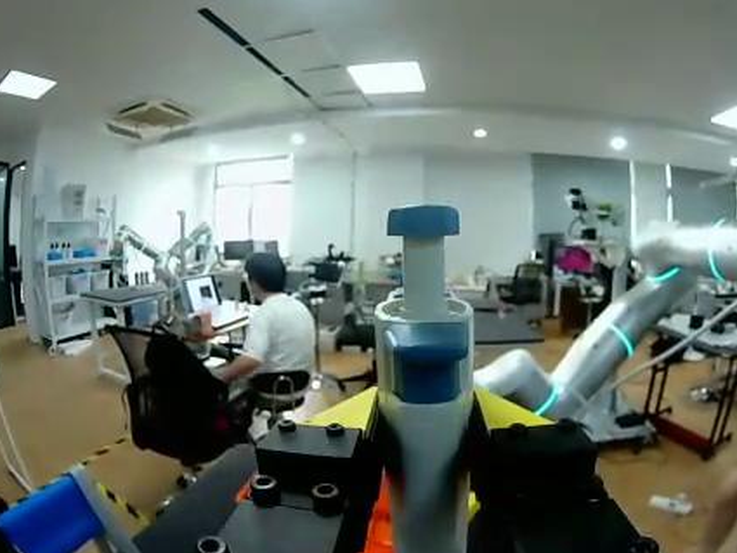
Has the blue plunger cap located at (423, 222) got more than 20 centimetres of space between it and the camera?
nope

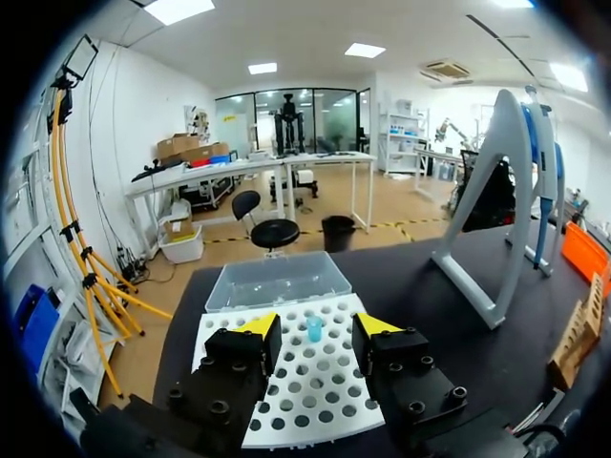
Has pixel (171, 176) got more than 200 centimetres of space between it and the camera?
nope

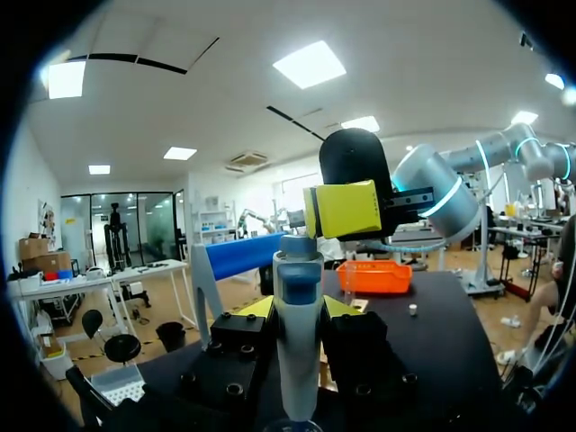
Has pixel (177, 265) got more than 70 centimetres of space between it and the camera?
yep

